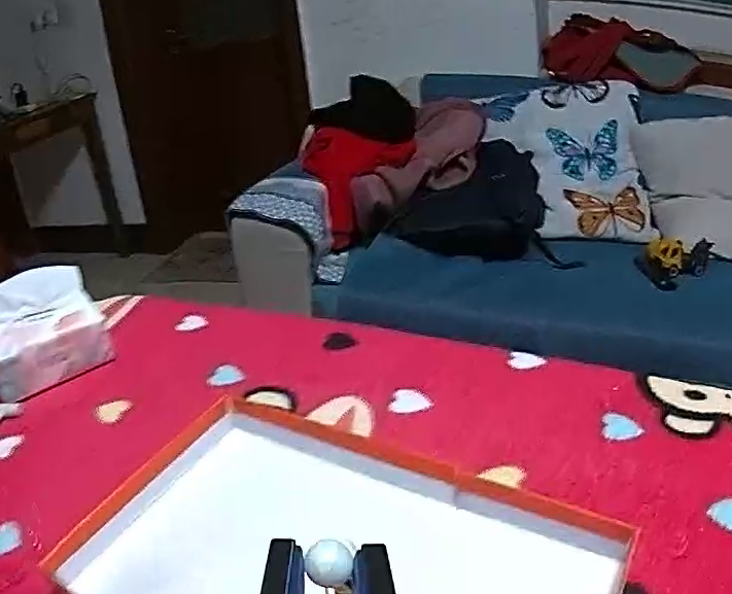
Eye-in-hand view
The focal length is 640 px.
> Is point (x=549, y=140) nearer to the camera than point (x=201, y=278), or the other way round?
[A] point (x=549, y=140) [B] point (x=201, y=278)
[A] point (x=549, y=140)
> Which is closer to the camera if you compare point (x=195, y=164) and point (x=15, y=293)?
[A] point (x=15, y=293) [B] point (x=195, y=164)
[A] point (x=15, y=293)
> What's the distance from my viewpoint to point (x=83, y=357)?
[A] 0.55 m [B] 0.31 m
[A] 0.55 m
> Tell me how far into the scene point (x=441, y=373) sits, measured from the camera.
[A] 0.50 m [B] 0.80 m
[A] 0.50 m
